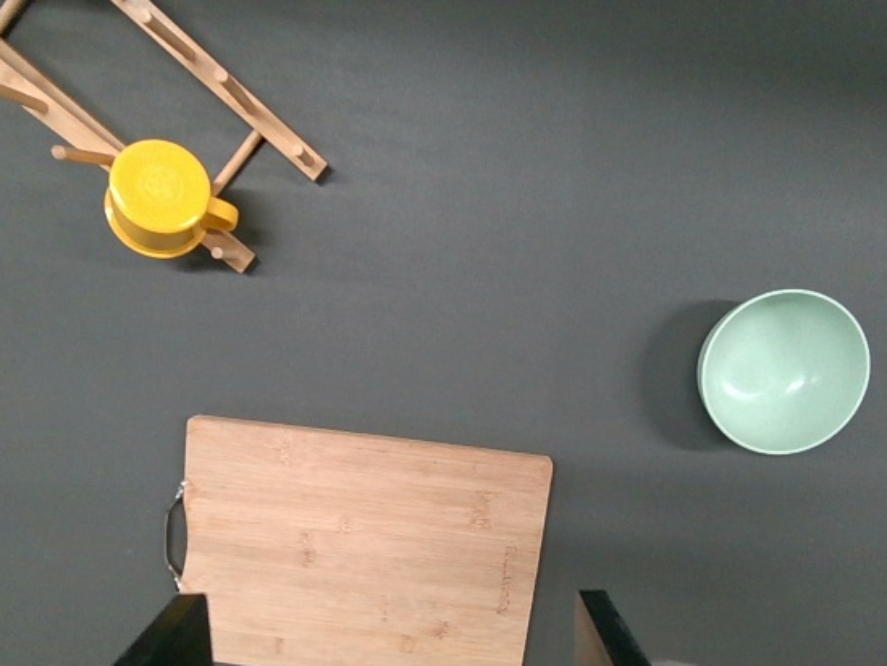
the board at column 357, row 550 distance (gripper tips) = 16.8 inches
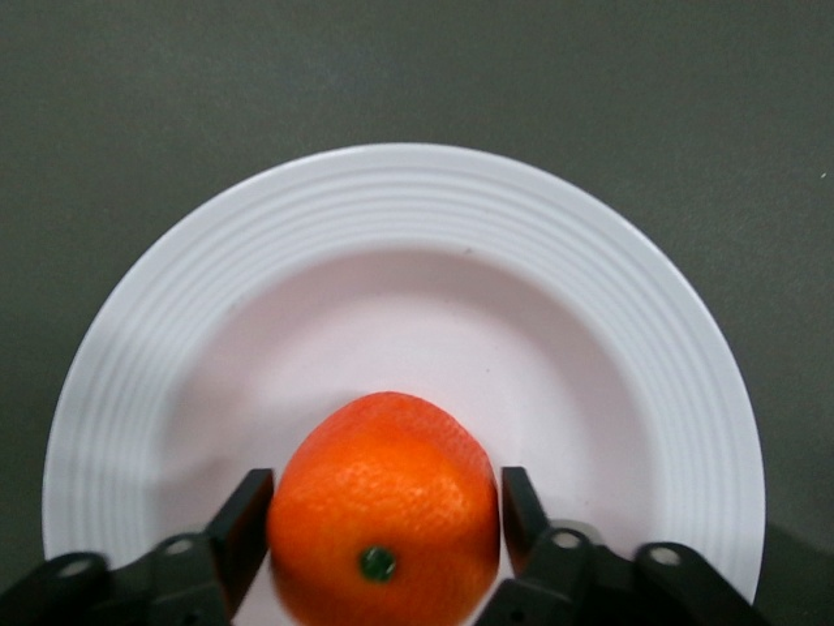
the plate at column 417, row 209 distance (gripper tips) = 3.8 inches
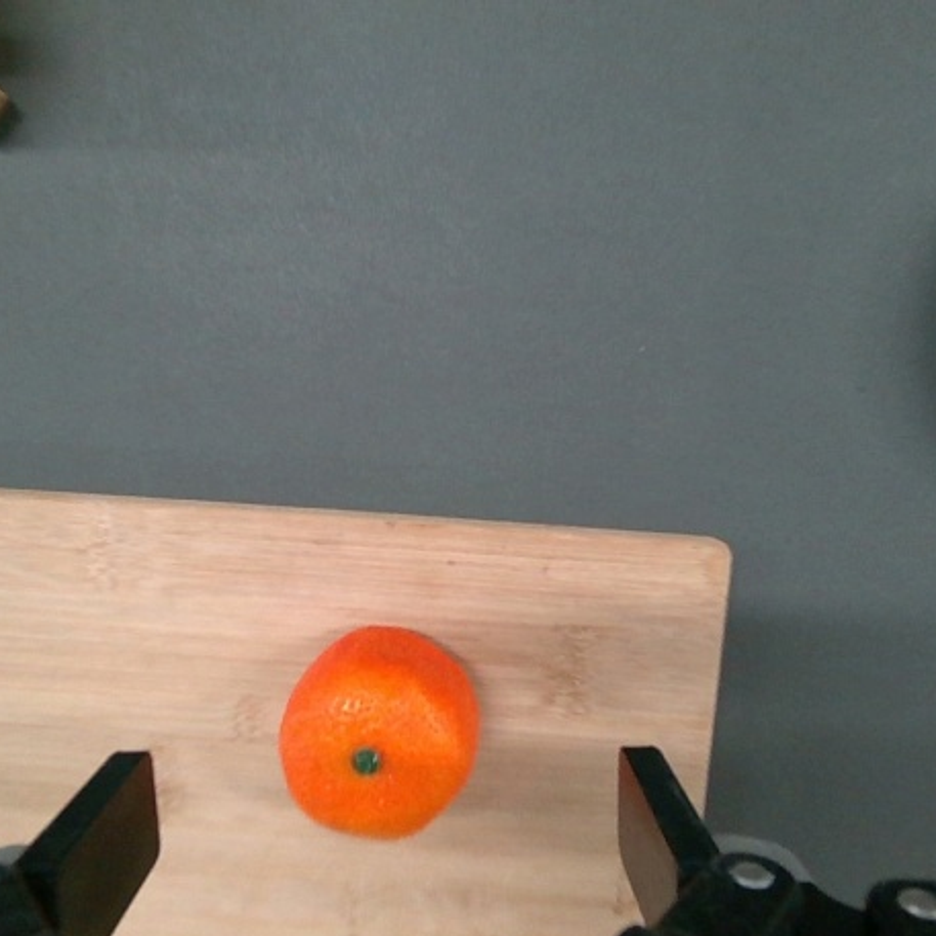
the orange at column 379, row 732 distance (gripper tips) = 3.6 inches
